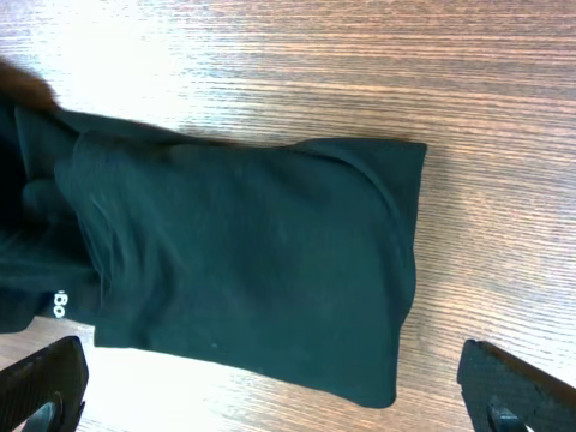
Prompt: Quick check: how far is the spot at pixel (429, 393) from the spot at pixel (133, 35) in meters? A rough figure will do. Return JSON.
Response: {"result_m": 0.27}

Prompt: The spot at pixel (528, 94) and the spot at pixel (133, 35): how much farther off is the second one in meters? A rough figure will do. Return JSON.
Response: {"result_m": 0.04}

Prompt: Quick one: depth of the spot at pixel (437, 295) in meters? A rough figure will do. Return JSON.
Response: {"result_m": 0.22}

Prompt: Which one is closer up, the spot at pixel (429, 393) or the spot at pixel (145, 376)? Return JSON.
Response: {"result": "spot at pixel (429, 393)"}

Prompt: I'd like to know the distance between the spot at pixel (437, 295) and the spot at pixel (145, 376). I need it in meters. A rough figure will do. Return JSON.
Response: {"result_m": 0.22}

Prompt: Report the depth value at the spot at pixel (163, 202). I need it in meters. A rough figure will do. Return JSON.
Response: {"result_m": 0.21}

